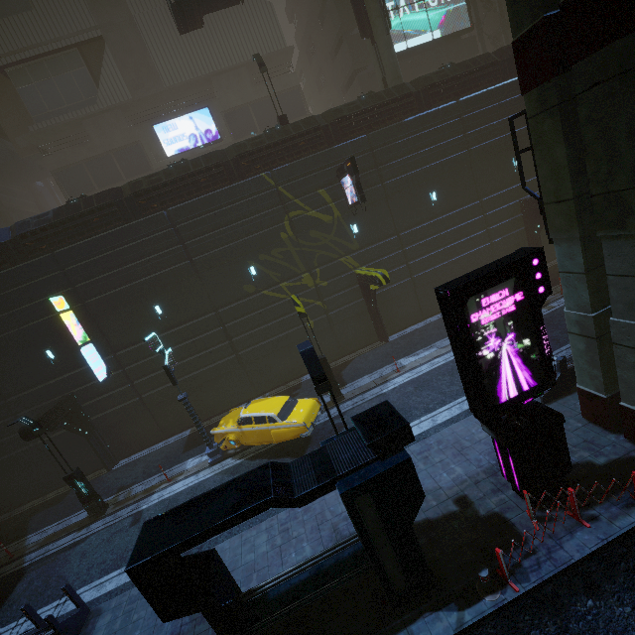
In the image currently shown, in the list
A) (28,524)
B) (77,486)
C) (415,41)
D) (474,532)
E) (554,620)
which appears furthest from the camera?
(415,41)

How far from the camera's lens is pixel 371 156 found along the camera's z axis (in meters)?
18.5

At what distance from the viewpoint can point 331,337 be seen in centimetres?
2028

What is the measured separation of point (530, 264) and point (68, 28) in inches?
1550

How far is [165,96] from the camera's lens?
1144 inches

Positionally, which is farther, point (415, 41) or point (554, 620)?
point (415, 41)

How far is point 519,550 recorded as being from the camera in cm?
712

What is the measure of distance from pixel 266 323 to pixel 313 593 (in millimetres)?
13785

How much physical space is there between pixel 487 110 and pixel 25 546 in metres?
33.4

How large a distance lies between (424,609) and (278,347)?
14.2 meters

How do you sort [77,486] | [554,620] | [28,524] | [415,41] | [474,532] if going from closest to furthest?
[554,620], [474,532], [77,486], [28,524], [415,41]

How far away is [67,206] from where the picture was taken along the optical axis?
55.0 feet

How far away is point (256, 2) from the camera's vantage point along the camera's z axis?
94.3 feet

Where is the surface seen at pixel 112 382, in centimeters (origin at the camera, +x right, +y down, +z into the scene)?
(-1153, 366, 1788)

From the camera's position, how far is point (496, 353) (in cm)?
693

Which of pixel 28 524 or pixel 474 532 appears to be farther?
pixel 28 524

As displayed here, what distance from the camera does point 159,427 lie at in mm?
19203

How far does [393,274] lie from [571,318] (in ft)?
39.5

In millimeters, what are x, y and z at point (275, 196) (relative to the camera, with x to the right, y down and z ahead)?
(-2364, -6757, 17797)

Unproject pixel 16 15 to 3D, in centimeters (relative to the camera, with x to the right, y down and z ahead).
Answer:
(-2427, -2435, 2559)

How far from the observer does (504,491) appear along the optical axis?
847cm

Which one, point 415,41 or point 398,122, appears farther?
point 415,41

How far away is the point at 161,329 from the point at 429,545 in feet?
53.4
